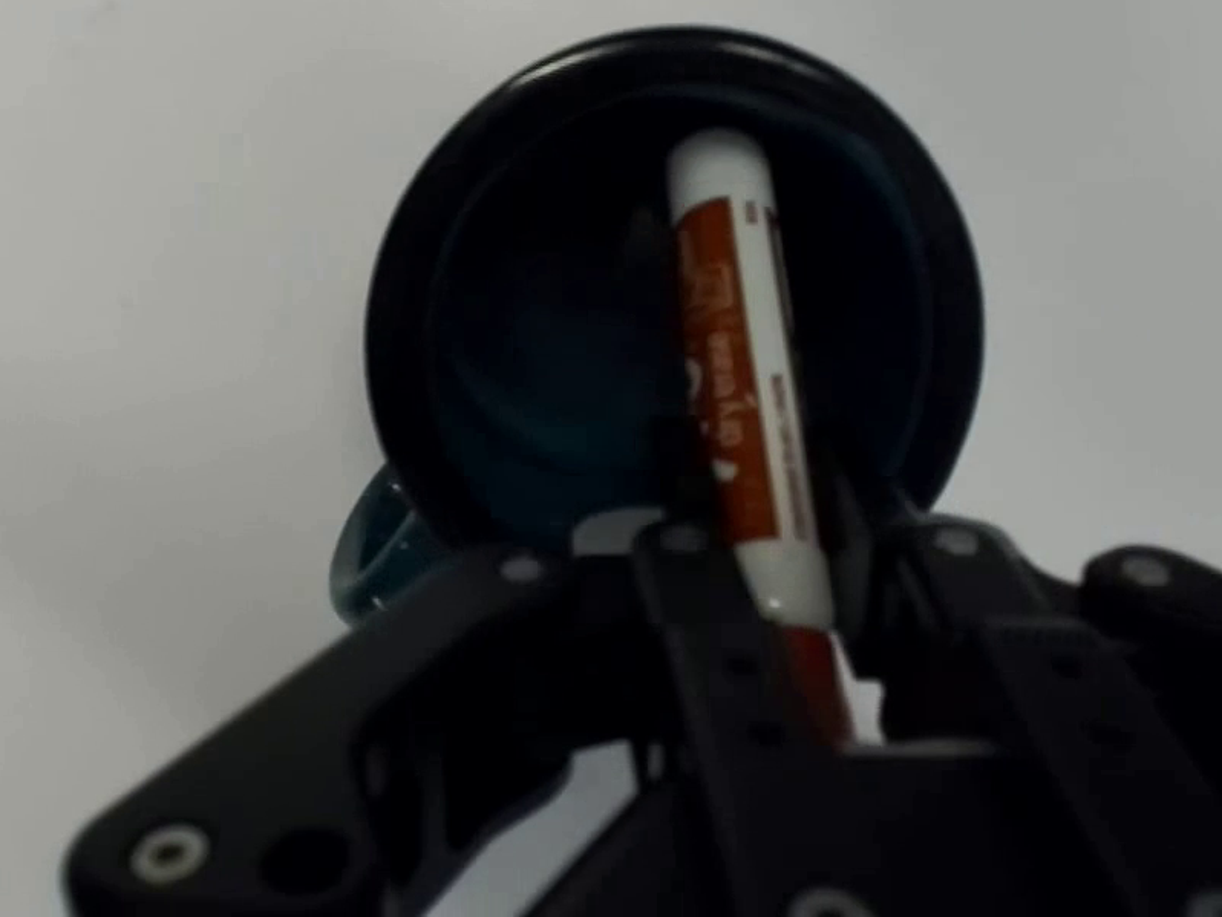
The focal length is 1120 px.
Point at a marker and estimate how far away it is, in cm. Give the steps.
Pixel: (744, 401)
Edge pixels: (705, 445), (802, 431)
Size in the image = √((802 - 705)² + (445 - 431)²) = 98 px
True size ≈ 1.4 cm
Depth = focal length × true size / size in the image = 1120 × 1.4 / 98 = 16.0 cm
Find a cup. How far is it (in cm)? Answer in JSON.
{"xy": [555, 332], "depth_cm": 24.7}
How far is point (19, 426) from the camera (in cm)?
26.4
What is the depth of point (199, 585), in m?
0.276
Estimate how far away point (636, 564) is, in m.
0.125
